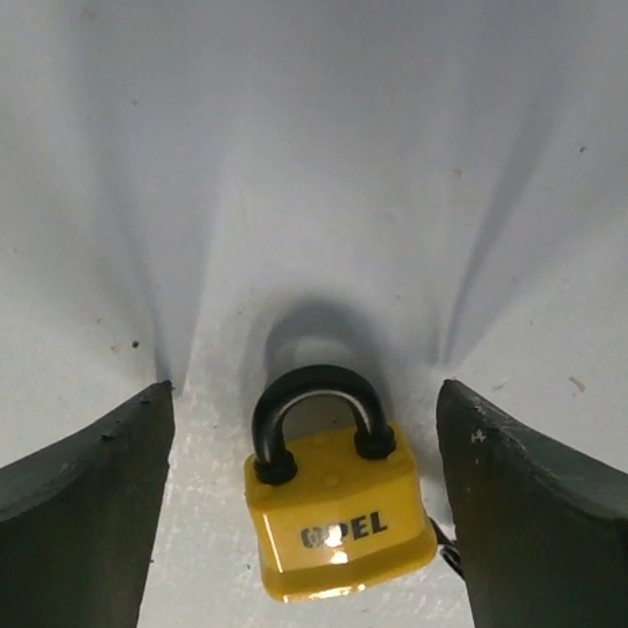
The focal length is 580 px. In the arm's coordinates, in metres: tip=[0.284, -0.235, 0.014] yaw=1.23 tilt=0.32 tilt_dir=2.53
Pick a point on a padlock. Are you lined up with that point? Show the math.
Padlock: at (338, 507)
Where the gripper would land: (303, 399)
Gap right in the picture ≈ 0.007 m
Gap up in the picture ≈ -0.018 m
Picture right, in the arm's axes = (cos(yaw), sin(yaw)) = (cos(1.23), sin(1.23)) = (0.334, 0.942)
Picture up, in the arm's axes = (-sin(yaw), cos(yaw)) = (-0.942, 0.334)
Move = gap right × picture right + gap up × picture up = 0.007 × (0.334, 0.942) + (-0.018) × (-0.942, 0.334) = (0.019, 0.001) m
Target = tip + move = (0.284, -0.235) + (0.019, 0.001) = (0.303, -0.234) m
Distance to move = √(0.019² + 0.001²) = 0.019 m
Lined up (within 0.02 m)? 0.019 < 0.02, so yes
